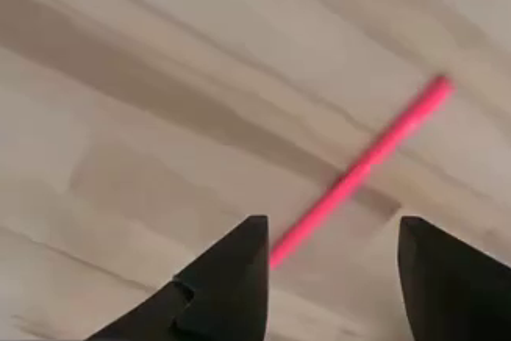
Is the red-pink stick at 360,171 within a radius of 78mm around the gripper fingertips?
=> no
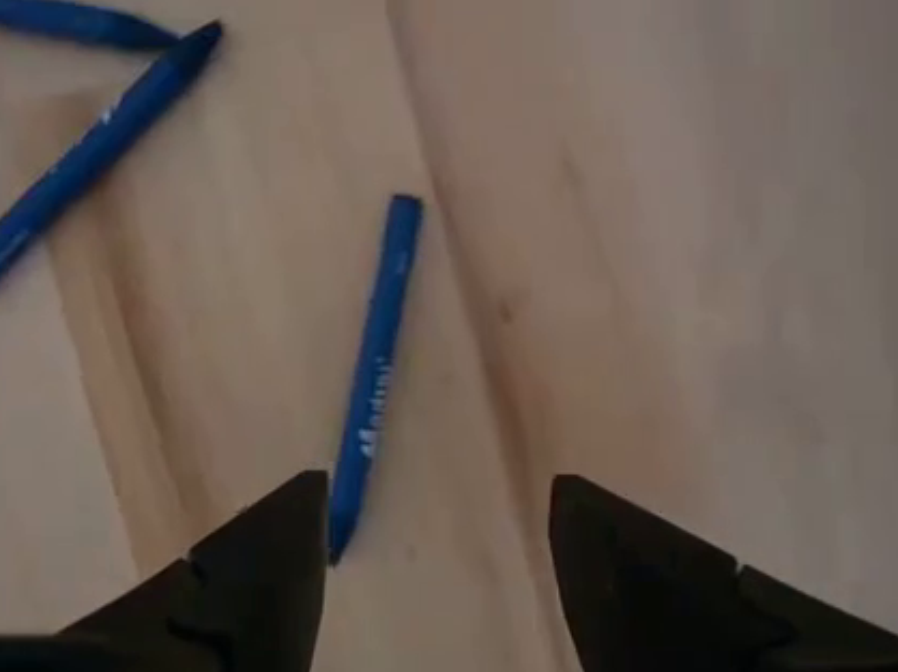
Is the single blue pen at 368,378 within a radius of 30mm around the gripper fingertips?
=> no
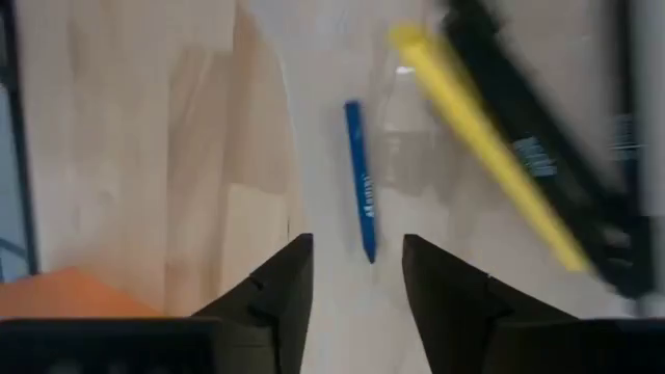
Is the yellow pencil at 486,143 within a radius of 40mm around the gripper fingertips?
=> no
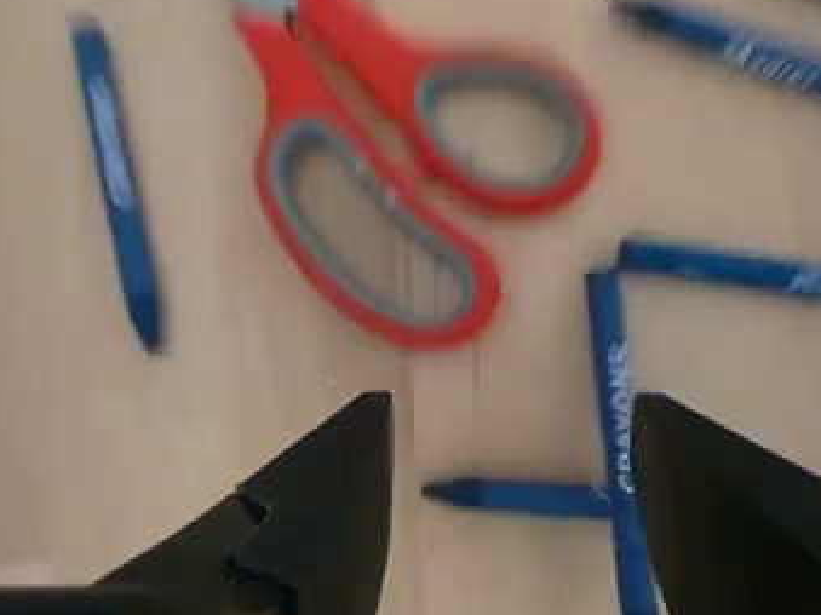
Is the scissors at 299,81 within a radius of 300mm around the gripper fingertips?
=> yes
